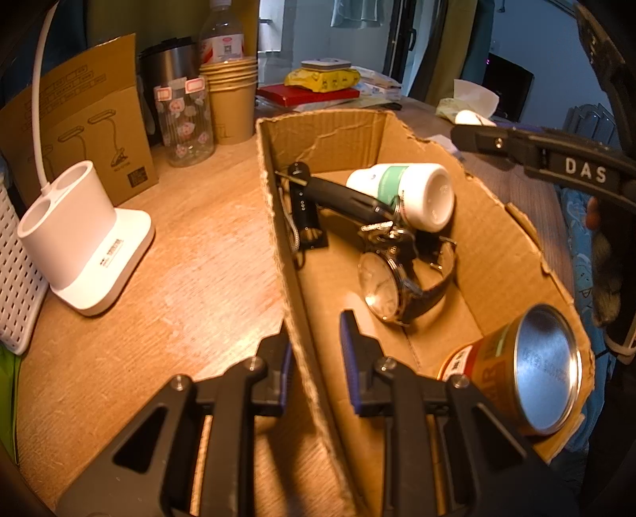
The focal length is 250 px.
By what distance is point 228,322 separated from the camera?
0.133 meters

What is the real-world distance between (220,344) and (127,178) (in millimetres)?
206

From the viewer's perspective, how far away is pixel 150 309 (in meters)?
0.131

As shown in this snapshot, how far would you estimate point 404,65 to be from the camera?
83.2 cm

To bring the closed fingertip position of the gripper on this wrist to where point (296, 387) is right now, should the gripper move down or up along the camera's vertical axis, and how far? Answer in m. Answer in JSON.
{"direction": "down", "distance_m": 0.032}

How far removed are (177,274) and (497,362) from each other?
18.7 cm

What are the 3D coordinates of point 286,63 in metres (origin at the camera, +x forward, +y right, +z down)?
(1.693, -0.268, -1.755)

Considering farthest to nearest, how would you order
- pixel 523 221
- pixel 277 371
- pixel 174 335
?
pixel 174 335, pixel 523 221, pixel 277 371

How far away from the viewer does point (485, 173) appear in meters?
0.293

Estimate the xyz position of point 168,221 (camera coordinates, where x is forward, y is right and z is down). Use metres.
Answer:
(0.185, -0.129, -0.031)

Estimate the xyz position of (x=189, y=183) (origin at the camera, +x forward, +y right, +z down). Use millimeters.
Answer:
(223, -132, -76)

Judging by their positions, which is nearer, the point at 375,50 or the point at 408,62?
the point at 408,62

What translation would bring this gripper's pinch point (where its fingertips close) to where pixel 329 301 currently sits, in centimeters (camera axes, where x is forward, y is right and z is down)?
(1.4, 0.8, -0.8)

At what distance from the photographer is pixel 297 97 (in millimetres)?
338

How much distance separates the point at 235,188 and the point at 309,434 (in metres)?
0.208

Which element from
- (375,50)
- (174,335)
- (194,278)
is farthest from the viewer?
(375,50)

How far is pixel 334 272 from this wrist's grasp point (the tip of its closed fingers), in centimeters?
3.9

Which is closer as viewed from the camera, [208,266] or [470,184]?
[470,184]

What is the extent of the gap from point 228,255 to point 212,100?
205 mm

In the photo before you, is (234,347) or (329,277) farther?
(329,277)

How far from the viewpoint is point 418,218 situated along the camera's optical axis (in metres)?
0.133

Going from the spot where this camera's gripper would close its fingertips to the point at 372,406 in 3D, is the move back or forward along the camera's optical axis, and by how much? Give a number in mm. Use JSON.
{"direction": "back", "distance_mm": 66}

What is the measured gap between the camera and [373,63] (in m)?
1.559

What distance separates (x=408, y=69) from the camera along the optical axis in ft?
2.831

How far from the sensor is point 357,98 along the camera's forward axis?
0.414 metres

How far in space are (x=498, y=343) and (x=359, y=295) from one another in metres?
0.090

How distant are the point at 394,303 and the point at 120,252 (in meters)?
0.193
